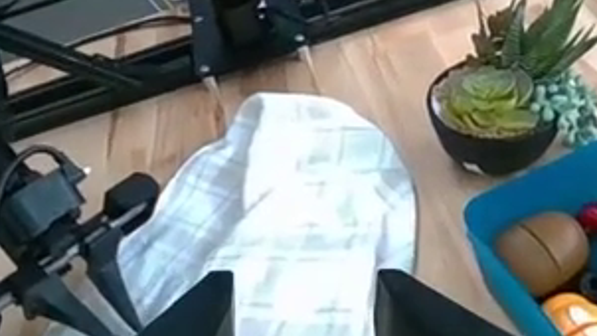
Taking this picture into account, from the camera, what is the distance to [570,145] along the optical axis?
48.2 centimetres

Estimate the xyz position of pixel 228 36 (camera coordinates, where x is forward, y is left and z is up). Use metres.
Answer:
(0.714, 0.079, 0.145)

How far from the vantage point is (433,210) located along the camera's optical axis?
0.514 metres

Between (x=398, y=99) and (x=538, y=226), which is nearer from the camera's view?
(x=538, y=226)

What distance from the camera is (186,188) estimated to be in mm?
587

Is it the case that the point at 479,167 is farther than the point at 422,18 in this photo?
No

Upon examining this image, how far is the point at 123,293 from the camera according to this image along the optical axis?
1.574 ft

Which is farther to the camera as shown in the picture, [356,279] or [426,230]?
[426,230]

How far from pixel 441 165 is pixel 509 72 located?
0.098 metres

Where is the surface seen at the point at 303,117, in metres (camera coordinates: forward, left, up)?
(0.559, -0.003, 0.043)

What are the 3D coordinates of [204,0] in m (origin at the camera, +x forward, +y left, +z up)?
(0.783, 0.116, 0.203)

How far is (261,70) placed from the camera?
2.310 ft

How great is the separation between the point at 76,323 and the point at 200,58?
0.344 metres

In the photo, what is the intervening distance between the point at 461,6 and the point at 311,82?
180 millimetres

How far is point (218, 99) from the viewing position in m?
0.689

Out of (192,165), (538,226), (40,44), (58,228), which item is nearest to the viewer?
(538,226)

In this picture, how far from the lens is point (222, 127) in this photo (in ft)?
2.137

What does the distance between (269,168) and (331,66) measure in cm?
18.2

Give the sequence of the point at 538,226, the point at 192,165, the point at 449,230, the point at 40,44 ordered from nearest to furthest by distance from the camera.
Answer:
1. the point at 538,226
2. the point at 449,230
3. the point at 192,165
4. the point at 40,44

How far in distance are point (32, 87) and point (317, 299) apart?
1.633 feet

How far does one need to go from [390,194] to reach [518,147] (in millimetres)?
101

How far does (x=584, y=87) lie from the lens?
0.484 m

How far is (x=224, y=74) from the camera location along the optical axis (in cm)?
70.7
